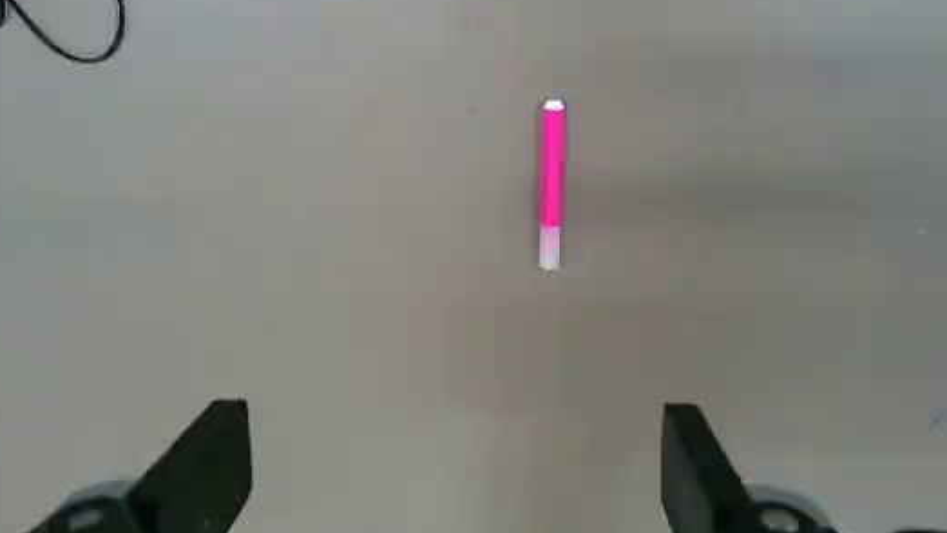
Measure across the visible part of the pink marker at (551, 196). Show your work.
Physical size ≈ 13.3 cm
Edge pixels: (549, 269), (555, 100)
Size in pixels = √((555 − 549)² + (269 − 100)²) = 169 px
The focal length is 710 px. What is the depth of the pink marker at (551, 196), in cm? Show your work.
Depth = focal length × physical size / size in pixels = 710 × 13.3 / 169 = 55.9 cm
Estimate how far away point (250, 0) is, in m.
0.52
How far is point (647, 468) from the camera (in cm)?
61.2
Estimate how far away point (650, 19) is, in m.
0.52
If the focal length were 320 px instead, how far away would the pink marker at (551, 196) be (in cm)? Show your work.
Depth = focal length × physical size / size in pixels = 320 × 13.3 / 169 = 25.2 cm
